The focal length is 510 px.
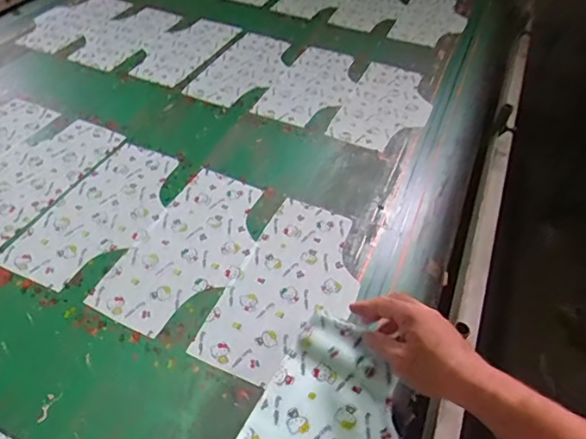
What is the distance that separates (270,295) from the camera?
0.72 meters

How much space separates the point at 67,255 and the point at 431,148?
701 millimetres

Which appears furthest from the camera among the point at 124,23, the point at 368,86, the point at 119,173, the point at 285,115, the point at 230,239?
the point at 124,23

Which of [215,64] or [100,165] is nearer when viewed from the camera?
[100,165]

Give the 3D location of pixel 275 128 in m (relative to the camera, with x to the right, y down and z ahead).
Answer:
(-0.036, -0.184, 1.034)

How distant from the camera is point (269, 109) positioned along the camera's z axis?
1084 mm

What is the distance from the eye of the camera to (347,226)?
83.5 centimetres

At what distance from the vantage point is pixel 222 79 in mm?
1175

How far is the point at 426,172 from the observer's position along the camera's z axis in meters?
0.97

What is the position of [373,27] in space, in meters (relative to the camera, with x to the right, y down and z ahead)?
(0.226, -0.549, 1.481)

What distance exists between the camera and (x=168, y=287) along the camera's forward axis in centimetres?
71.2

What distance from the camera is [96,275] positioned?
71.5 centimetres

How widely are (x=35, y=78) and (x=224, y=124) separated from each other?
0.47m

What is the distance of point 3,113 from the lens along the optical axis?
3.273ft

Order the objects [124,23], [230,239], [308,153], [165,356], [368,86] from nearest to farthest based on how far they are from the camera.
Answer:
[165,356] < [230,239] < [308,153] < [368,86] < [124,23]

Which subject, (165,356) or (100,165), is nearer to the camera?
(165,356)

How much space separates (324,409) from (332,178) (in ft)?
1.42

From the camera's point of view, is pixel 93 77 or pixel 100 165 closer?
pixel 100 165

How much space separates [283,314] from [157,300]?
6.90 inches

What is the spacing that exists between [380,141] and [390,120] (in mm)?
79

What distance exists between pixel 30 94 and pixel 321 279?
77.2cm

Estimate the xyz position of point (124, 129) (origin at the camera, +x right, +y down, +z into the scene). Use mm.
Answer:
(-341, -182, 1004)

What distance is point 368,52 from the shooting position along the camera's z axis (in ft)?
4.25
